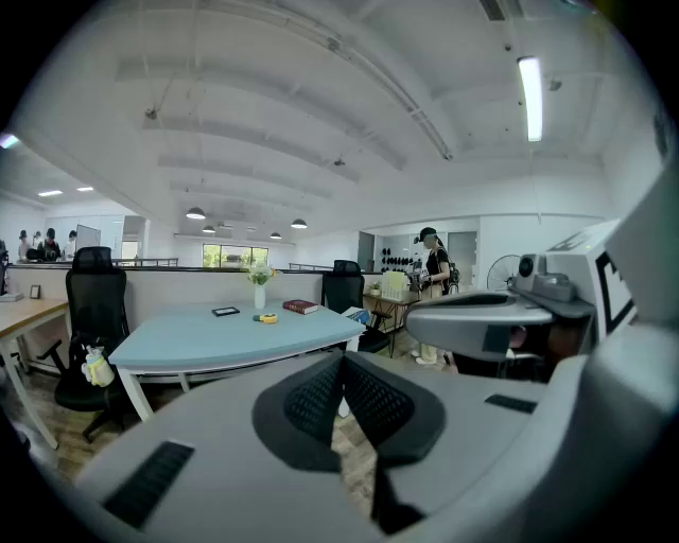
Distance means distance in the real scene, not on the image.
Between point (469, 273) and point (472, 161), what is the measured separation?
111.32 inches

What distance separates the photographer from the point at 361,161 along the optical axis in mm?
3459

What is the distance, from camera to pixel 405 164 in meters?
3.276

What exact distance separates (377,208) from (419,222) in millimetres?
1228

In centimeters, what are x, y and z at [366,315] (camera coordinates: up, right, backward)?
(-40.8, 24.9, -148.6)

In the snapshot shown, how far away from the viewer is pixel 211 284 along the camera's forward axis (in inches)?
41.04

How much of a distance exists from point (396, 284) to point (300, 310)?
114.9cm

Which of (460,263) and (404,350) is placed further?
(460,263)

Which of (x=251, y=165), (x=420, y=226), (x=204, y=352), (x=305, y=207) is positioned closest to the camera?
(x=204, y=352)

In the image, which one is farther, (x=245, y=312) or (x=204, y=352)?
(x=245, y=312)

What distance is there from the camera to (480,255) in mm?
2231

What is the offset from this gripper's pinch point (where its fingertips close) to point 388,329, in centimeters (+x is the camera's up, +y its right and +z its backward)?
(-79.2, 71.5, -215.2)

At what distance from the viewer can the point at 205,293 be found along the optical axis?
39.92 inches

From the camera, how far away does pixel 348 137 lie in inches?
102.68

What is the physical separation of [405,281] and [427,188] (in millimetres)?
2565

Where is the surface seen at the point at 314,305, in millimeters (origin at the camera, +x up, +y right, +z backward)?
(-239, -187, -1130)

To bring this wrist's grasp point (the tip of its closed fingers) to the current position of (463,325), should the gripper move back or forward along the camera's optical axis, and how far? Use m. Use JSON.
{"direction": "back", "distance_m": 0.026}

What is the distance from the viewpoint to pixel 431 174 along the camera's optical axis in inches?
112.19

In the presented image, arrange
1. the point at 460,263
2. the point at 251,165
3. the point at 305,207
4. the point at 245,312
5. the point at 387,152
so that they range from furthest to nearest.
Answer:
the point at 305,207 → the point at 460,263 → the point at 251,165 → the point at 387,152 → the point at 245,312

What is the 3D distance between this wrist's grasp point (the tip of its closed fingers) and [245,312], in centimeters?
106.0

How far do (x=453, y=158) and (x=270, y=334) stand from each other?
400.7 cm

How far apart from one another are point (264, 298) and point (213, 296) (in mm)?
449

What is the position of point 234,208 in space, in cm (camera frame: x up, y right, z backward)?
(240.0, -390.5, -506.4)

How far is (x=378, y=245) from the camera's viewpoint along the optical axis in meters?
5.537

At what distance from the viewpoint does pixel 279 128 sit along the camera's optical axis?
2447 mm

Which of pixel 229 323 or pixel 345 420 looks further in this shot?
pixel 345 420

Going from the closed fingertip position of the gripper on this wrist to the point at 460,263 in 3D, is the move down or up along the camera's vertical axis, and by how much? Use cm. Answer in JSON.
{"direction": "up", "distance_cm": 32.0}
